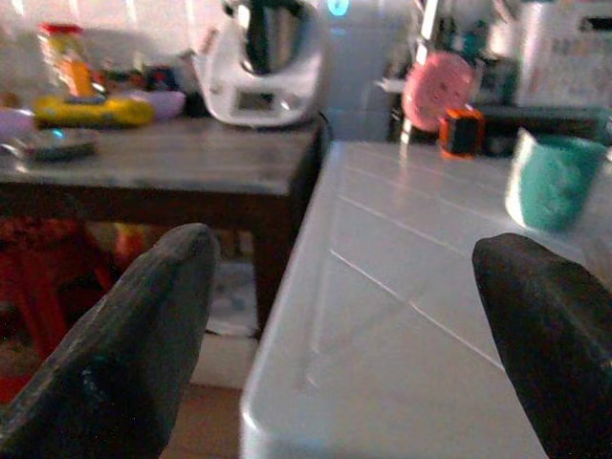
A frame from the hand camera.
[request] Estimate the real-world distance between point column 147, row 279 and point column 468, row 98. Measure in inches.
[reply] 32.6 inches
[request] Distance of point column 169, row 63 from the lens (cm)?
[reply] 116.2 centimetres
